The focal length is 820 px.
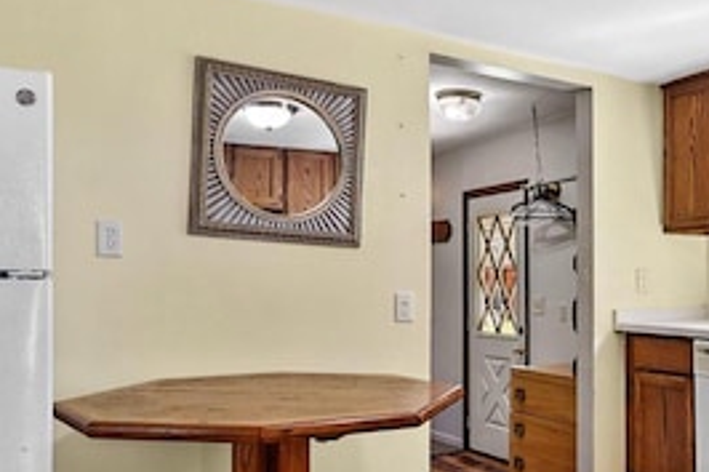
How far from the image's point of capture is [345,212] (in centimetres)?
329

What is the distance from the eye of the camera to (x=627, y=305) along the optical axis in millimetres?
3823

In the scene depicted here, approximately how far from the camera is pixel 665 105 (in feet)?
13.1

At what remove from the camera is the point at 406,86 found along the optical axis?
11.3ft

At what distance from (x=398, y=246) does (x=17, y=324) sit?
5.15ft

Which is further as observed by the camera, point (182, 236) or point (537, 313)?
point (537, 313)

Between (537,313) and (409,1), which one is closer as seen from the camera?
(409,1)

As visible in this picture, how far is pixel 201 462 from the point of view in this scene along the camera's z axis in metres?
3.02

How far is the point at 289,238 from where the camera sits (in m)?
3.21

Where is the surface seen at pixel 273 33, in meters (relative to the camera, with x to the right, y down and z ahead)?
(-0.27, -0.74, 3.26)

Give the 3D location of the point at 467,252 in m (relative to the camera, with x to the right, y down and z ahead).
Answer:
(0.81, 0.11, 5.75)

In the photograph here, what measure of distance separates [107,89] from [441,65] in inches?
51.0

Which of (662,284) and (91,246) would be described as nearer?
(91,246)

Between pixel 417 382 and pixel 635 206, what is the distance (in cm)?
178

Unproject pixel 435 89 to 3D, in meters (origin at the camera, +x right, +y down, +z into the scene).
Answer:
(0.46, -0.78, 4.48)

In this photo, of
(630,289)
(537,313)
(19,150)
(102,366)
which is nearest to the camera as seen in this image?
(19,150)

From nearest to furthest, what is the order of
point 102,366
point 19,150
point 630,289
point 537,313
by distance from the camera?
1. point 19,150
2. point 102,366
3. point 630,289
4. point 537,313

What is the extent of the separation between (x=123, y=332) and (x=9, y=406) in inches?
34.4

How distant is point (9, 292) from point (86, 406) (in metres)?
0.44

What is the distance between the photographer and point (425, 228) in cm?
340

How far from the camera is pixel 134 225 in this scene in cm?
303

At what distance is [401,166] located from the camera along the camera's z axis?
3.40 metres

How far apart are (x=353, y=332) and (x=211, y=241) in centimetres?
62
